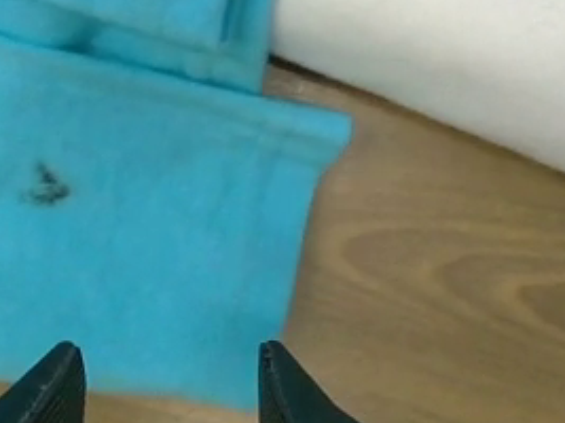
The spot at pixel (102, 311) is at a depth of 211 millimeters.
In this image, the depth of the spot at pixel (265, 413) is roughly 126 millimeters.
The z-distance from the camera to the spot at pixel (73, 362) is 133 millimeters.
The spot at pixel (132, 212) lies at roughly 210 millimeters from the camera.
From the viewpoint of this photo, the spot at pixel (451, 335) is 230 millimeters away.
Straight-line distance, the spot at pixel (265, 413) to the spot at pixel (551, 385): 134 millimeters.
